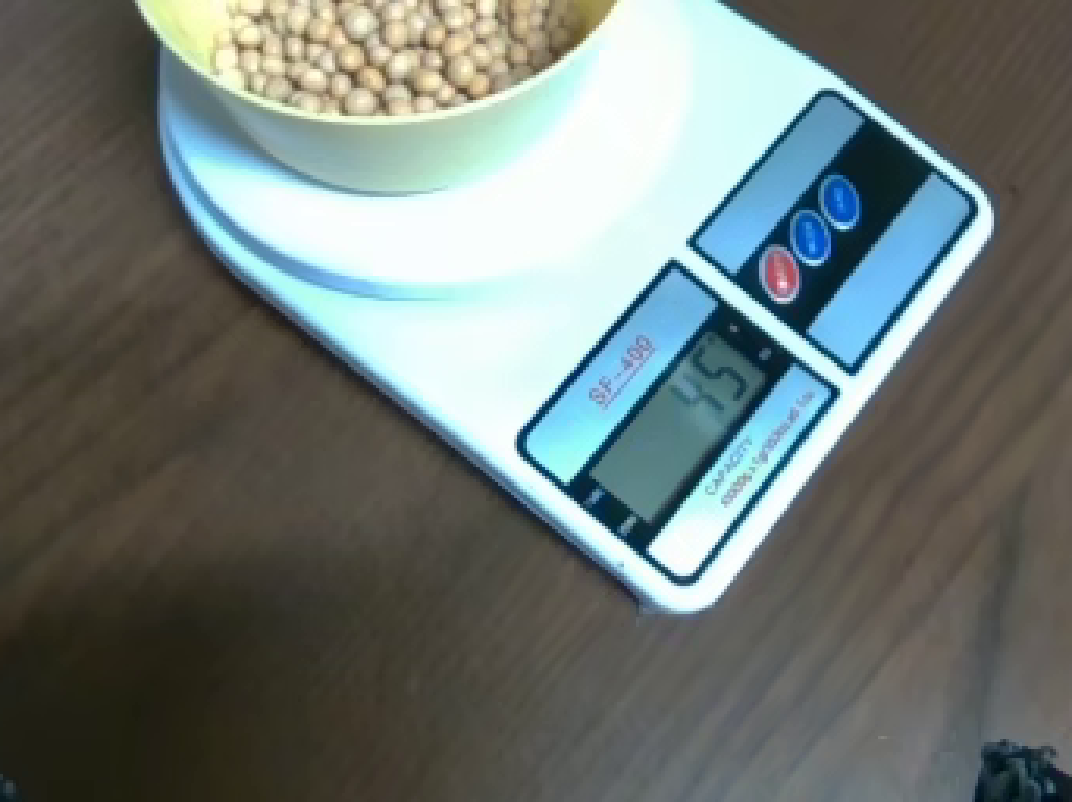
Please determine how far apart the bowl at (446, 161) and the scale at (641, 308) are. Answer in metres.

0.063

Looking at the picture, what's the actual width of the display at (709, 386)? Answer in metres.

0.019

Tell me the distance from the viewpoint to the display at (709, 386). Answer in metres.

0.256

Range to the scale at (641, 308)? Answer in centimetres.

26.0

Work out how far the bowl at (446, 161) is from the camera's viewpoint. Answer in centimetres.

23.0

